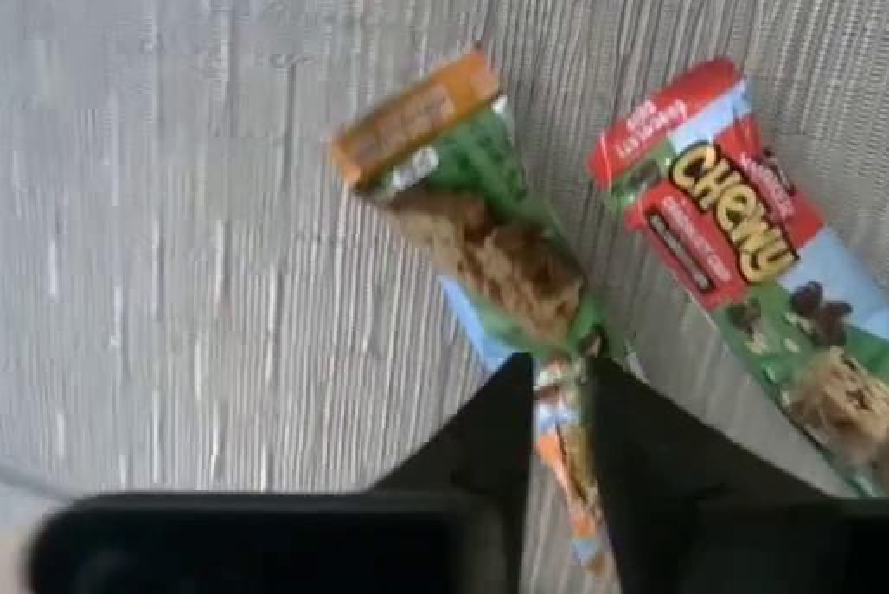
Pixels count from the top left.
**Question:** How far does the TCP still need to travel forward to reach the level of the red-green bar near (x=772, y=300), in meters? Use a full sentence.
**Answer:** The remaining forward travel before the fingers are even with the red-green bar near (x=772, y=300) is 0.020m.

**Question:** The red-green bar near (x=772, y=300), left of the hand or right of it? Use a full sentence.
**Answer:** With respect to the fingers, the red-green bar near (x=772, y=300) is located on the right.

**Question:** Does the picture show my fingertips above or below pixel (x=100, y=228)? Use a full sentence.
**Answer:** In the picture, the fingertips are below pixel (x=100, y=228).

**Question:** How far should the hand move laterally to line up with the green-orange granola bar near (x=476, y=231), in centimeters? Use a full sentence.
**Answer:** The sideways correction needed to align the end effector with the green-orange granola bar near (x=476, y=231) is 1.9cm left.

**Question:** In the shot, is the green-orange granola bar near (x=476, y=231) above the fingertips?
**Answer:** Yes.

